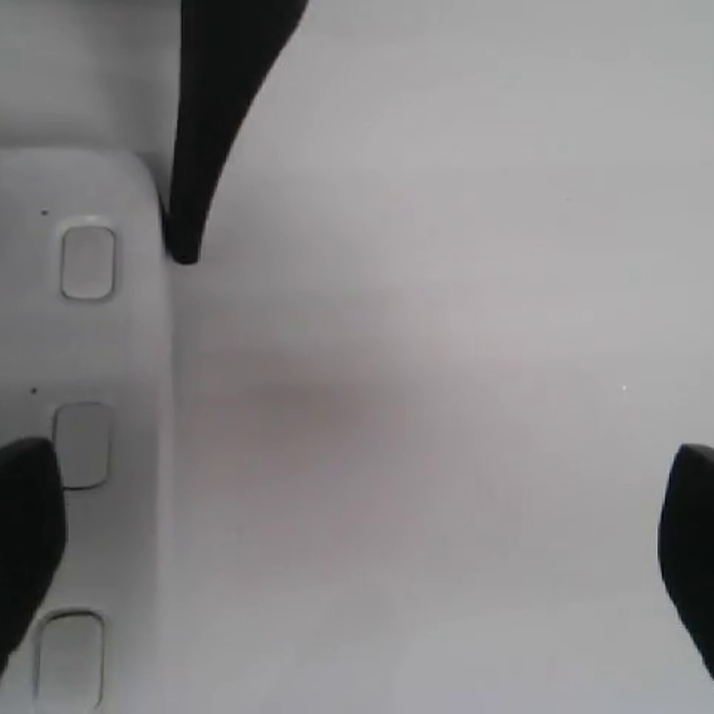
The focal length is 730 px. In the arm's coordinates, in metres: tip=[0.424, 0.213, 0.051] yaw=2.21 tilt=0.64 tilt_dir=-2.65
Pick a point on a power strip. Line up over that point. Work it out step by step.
Power strip: pixel (26, 313)
Spot straight below the gripper: (323, 532)
Offset right in the picture ≈ -0.070 m
Offset up in the picture ≈ 0.046 m
Picture right, in the arm's axes = (cos(yaw), sin(yaw)) = (cos(2.21), sin(2.21)) = (-0.597, 0.803)
Picture up, in the arm's axes = (-sin(yaw), cos(yaw)) = (-0.803, -0.597)
Move = offset right * picture right + offset up * picture up = -0.070 * (-0.597, 0.803) + 0.046 * (-0.803, -0.597) = (0.005, -0.084) m
Target = tip + move = (0.424, 0.213) + (0.005, -0.084) = (0.429, 0.129) m
Distance to move = sqrt(0.005^2 + (-0.084)^2) = 0.084 m
Already lined up (within 0.02 m)? 0.084 >= 0.02, so no
